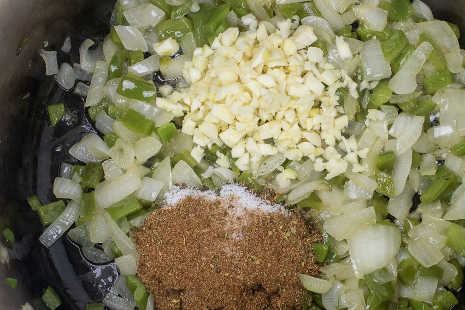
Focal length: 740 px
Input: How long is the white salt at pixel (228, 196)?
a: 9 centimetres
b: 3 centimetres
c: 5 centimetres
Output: c
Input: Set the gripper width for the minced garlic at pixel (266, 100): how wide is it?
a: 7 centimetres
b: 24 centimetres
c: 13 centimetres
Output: a
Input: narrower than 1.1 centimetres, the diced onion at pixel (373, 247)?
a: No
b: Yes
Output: a
